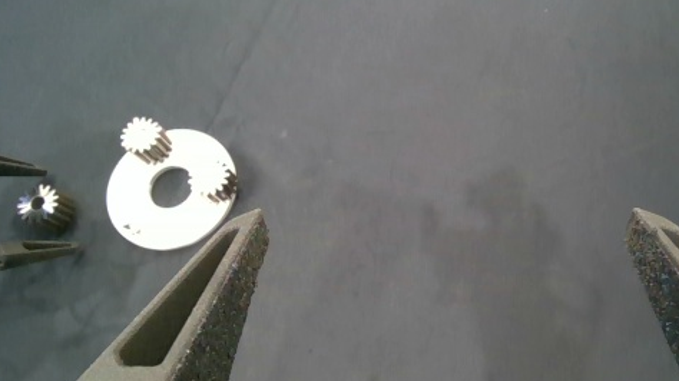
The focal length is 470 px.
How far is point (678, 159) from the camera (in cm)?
49.0
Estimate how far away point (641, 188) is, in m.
0.482
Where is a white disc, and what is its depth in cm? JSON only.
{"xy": [159, 228], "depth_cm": 48.6}
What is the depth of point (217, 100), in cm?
53.8
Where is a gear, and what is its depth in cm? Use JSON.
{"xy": [143, 138], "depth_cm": 48.2}
